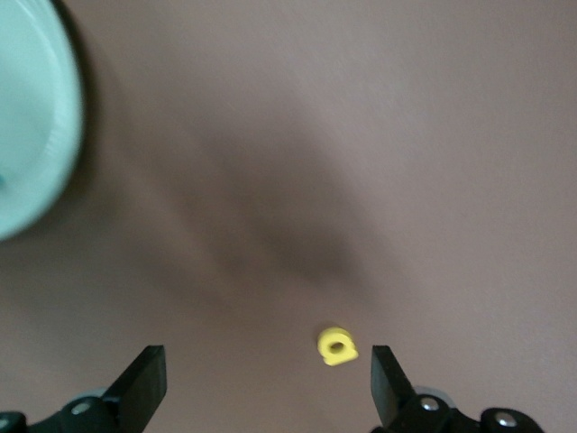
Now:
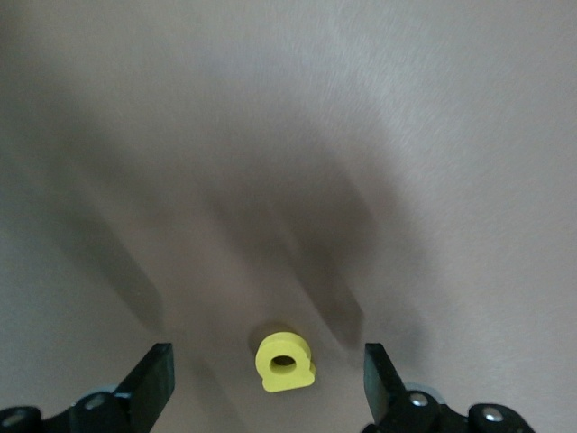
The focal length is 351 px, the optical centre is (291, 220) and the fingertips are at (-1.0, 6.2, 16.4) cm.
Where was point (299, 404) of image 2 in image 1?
[349, 371]
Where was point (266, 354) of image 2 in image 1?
[324, 342]
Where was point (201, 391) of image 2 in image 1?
[283, 369]
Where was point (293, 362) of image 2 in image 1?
[343, 345]
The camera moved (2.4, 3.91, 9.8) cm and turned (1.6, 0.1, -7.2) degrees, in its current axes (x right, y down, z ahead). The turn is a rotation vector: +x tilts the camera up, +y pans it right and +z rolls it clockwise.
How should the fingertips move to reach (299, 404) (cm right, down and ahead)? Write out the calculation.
Same point in image 1: (349, 371)
Lens distortion: small
With the camera's turn undone = (349, 371) rotated by (-1.6, -0.1, 7.2) degrees = (329, 389)
Disparity in x = 329 - 299 = 30 px
Pixels from centre = 329 - 291 = 38 px
Depth = (focal length * move right - pixels from centre * move ahead) / disparity = (351 * 2.4 - 38 * 9.8) / 30 = (842.4 - 372.4) / 30 = 470 / 30 = 15.7 cm
Right of the camera = (x - centre x) * depth / focal length = (299 - 291) * 15.7 / 351 = 0.4 cm
Down from the camera = (y - centre y) * depth / focal length = (404 - 220) * 15.7 / 351 = 8.2 cm
Offset = (right, down, depth) - fingertips = (0.4, 8.2, 15.7) - (-1.0, 6.2, 16.4) = (1.4, 2.0, -0.7) cm
Between the fingers? no
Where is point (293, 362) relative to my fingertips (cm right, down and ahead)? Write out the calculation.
Same point in image 1: (343, 345)
Lens distortion: small
With the camera's turn undone = (343, 345) rotated by (-1.6, -0.1, 7.2) degrees = (326, 362)
Disparity in x = 326 - 293 = 33 px
Pixels from centre = 326 - 291 = 35 px
Depth = (focal length * move right - pixels from centre * move ahead) / disparity = (351 * 2.4 - 35 * 9.8) / 33 = (842.4 - 343) / 33 = 499.4 / 33 = 15.1 cm
Right of the camera = (x - centre x) * depth / focal length = (293 - 291) * 15.1 / 351 = 0.1 cm
Down from the camera = (y - centre y) * depth / focal length = (362 - 220) * 15.1 / 351 = 6.1 cm
Offset = (right, down, depth) - fingertips = (0.1, 6.1, 15.1) - (-1.0, 6.2, 16.4) = (1.1, -0.1, -1.3) cm
Between the fingers? yes
